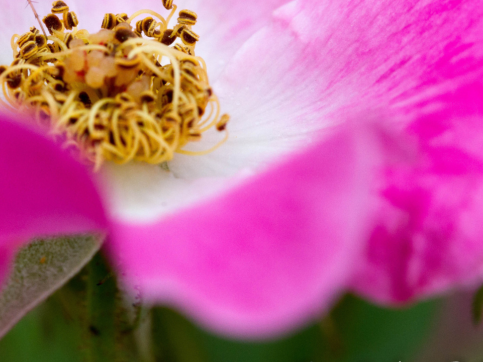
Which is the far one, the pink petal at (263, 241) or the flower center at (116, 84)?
the flower center
